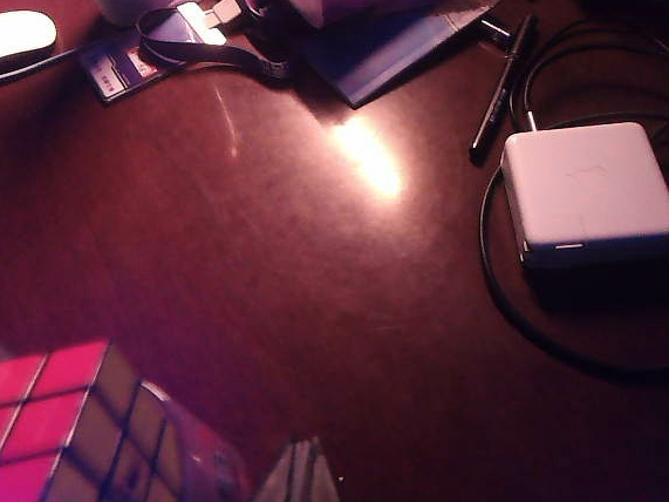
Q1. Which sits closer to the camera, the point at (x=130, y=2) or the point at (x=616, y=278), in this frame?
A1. The point at (x=616, y=278).

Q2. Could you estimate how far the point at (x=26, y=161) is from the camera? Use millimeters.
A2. 387 millimetres.

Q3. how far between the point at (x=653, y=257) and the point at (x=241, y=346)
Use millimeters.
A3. 228 millimetres.

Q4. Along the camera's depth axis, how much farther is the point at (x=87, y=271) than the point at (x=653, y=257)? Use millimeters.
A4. 51 millimetres.

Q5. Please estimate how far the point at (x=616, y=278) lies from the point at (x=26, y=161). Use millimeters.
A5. 394 millimetres.

